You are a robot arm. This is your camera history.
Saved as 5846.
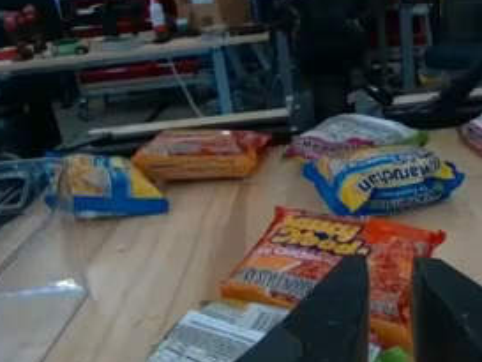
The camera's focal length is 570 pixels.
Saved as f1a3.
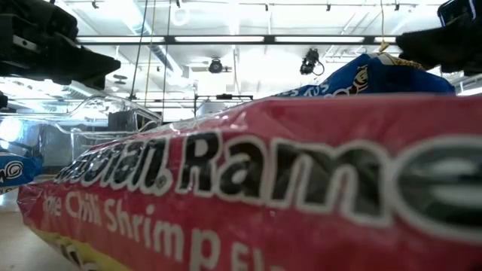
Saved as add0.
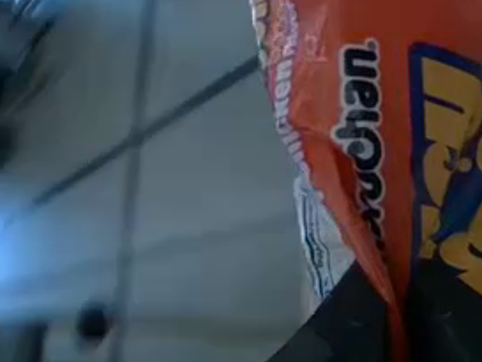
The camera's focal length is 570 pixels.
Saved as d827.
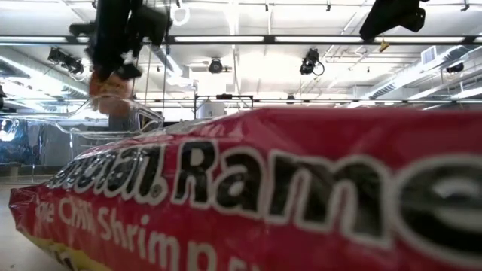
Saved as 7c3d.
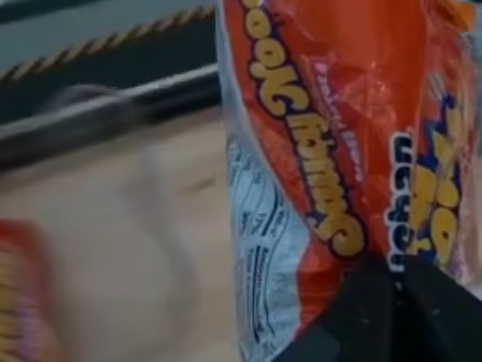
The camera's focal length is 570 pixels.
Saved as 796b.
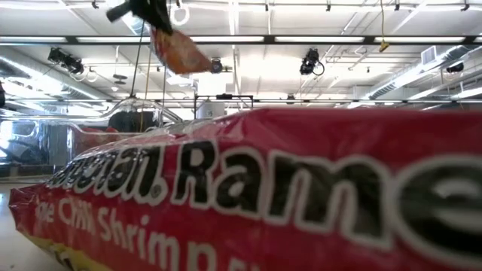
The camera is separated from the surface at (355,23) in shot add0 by 3.8 inches.
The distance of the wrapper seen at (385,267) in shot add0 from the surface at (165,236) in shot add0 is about 81.1 inches.
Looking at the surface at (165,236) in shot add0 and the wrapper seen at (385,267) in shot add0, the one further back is the surface at (165,236) in shot add0.
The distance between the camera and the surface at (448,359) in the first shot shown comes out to 3.0 inches.
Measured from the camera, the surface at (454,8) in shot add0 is 4.0 inches away.
